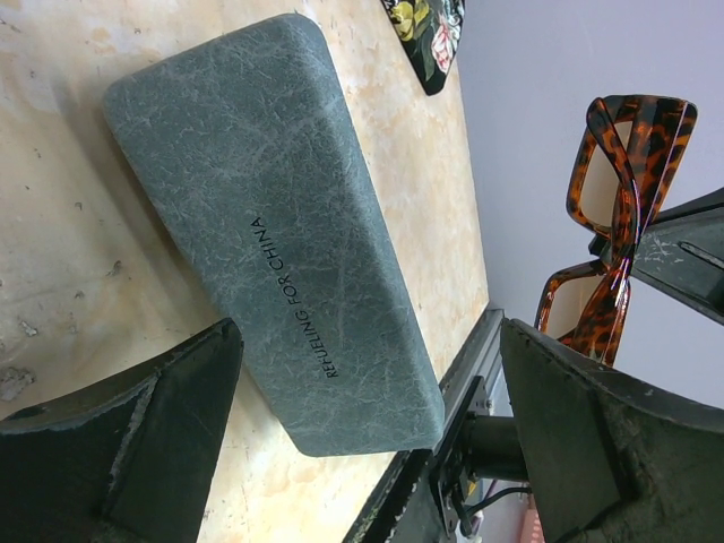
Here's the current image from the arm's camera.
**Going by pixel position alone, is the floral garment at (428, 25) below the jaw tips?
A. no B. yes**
A. no

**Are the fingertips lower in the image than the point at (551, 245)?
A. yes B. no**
A. yes

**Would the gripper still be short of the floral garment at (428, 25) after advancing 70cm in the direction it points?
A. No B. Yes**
A. No

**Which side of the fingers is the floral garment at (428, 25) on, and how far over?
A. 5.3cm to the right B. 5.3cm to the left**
A. 5.3cm to the right

